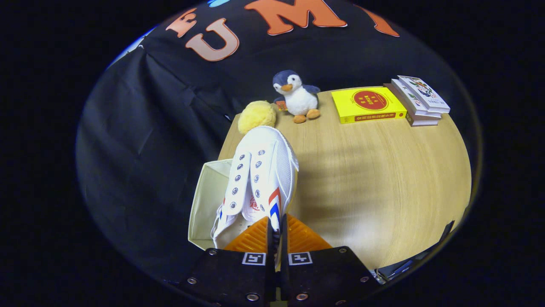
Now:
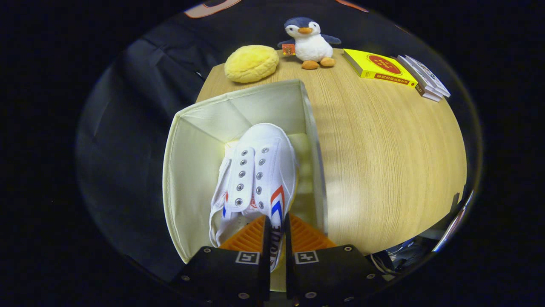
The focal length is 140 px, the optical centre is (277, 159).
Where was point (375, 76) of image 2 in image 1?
[355, 119]
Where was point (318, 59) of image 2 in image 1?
[304, 113]
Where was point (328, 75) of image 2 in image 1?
[313, 127]
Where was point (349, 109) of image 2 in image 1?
[320, 158]
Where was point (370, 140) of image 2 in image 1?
[333, 183]
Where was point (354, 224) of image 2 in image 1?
hidden
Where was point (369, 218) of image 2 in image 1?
hidden
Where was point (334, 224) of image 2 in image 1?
hidden
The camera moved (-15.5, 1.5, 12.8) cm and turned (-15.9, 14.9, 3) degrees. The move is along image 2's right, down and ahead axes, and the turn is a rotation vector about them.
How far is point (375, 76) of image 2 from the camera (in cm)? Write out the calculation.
Match in image 1: (355, 119)
Lens distortion: too large to triangulate
Estimated depth ~ 26.8 cm
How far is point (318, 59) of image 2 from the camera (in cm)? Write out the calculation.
Match in image 1: (304, 113)
Lens distortion: too large to triangulate
Estimated depth ~ 30.0 cm
